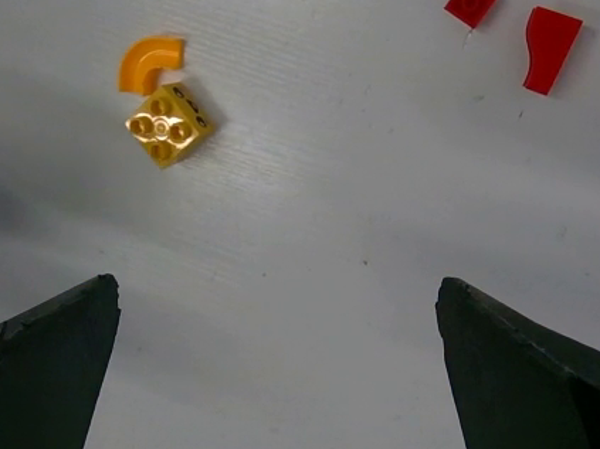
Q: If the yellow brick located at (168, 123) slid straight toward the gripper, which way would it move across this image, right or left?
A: right
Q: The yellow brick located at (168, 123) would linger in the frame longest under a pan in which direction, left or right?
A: left
